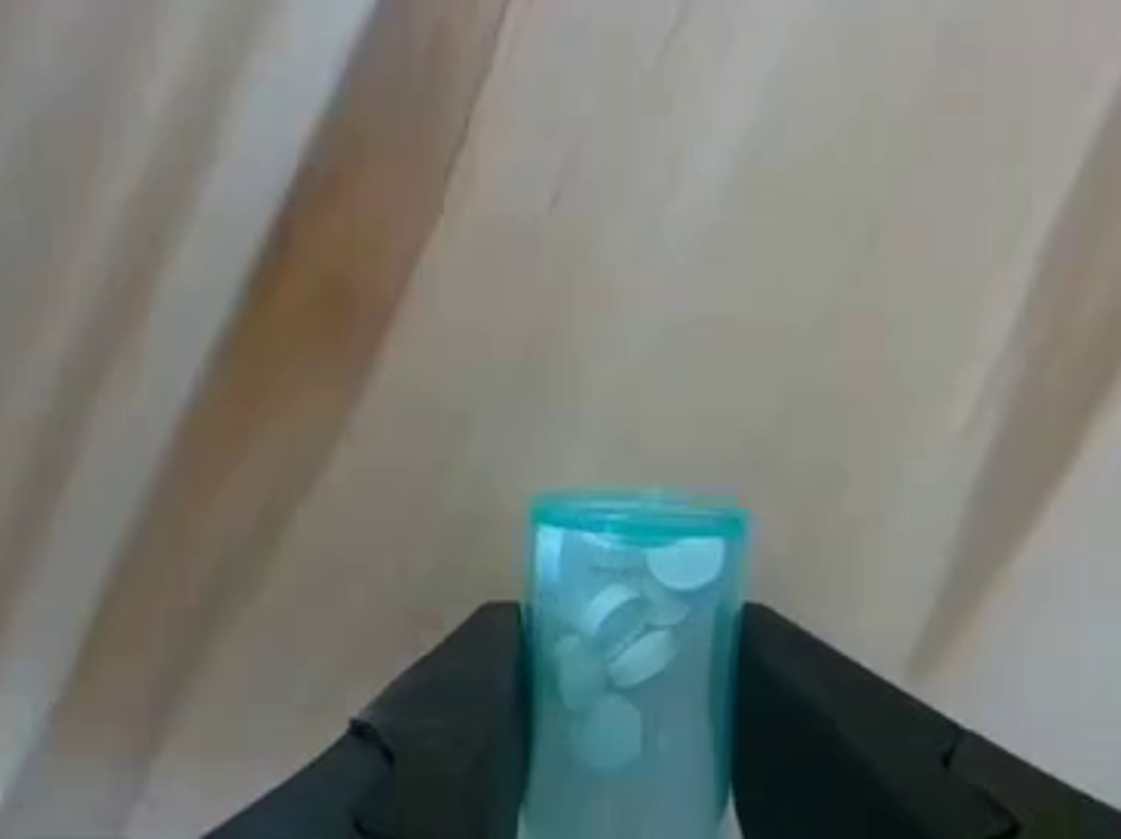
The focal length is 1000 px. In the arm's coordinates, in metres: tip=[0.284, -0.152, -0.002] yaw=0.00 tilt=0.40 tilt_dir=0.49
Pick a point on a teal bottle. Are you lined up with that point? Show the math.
Teal bottle: pixel (632, 690)
Where the gripper would land: (640, 652)
Offset right in the picture ~ -0.008 m
Offset up in the picture ~ 0.002 m
Picture right, in the arm's axes = (cos(yaw), sin(yaw)) = (cos(0.00), sin(0.00)) = (1.000, 0.000)
Picture up, in the arm's axes = (-sin(yaw), cos(yaw)) = (0.000, 1.000)
Move = offset right * picture right + offset up * picture up = -0.008 * (1.000, 0.000) + 0.002 * (0.000, 1.000) = (-0.008, 0.002) m
Goal = tip + move = (0.284, -0.152) + (-0.008, 0.002) = (0.276, -0.150) m
Length of the move = sqrt((-0.008)**2 + 0.002**2) = 0.008 m
Lined up (within 0.02 m)? 0.008 < 0.02, so yes
